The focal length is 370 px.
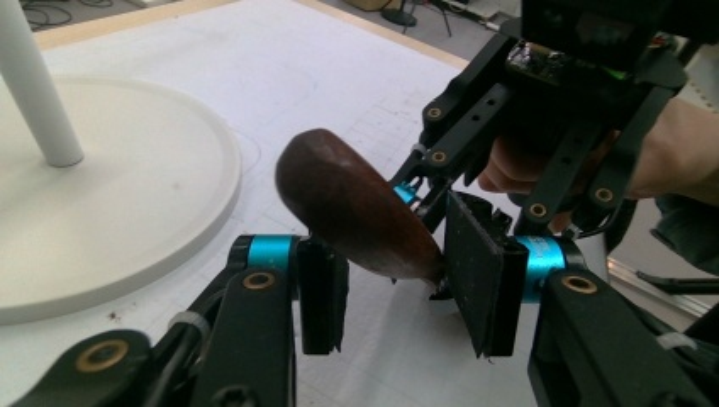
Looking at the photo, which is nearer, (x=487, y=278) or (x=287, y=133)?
(x=487, y=278)

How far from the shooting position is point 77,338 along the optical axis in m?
0.168

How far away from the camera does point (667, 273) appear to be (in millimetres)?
1359

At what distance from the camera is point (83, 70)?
1.028 ft

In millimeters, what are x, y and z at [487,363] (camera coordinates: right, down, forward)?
(72, 91, 207)

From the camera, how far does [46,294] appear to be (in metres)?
0.168

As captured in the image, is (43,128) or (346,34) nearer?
(43,128)

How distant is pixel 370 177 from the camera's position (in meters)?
0.071

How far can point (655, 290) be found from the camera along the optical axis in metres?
1.286

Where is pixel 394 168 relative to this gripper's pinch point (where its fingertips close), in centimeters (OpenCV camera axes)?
(2.0, -3.7, 20.3)

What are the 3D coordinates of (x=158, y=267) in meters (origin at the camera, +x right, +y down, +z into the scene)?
(-0.106, 0.034, 0.194)

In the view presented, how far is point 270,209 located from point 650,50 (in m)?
0.215

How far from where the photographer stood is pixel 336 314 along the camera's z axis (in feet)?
0.276

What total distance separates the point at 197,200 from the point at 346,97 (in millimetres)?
211

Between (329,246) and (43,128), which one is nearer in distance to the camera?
(329,246)

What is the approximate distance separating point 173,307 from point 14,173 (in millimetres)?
127

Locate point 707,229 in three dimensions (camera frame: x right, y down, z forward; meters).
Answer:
(0.218, 0.017, 0.229)

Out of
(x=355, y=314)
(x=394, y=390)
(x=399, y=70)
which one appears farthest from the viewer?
(x=399, y=70)

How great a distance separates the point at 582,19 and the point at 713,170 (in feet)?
0.451

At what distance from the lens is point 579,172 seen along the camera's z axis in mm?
140

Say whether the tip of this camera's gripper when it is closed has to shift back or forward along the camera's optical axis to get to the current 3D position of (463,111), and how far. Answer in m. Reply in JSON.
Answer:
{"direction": "forward", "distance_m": 0.047}

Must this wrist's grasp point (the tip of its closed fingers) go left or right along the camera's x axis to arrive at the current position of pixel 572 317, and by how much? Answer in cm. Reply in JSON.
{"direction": "right", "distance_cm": 2.5}

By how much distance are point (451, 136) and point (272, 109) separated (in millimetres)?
229

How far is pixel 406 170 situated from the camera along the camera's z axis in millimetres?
155

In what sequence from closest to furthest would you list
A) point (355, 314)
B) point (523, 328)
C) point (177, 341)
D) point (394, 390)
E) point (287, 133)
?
point (177, 341)
point (394, 390)
point (355, 314)
point (523, 328)
point (287, 133)

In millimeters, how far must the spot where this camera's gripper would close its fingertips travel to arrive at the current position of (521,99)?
88

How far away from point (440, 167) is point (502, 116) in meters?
0.039
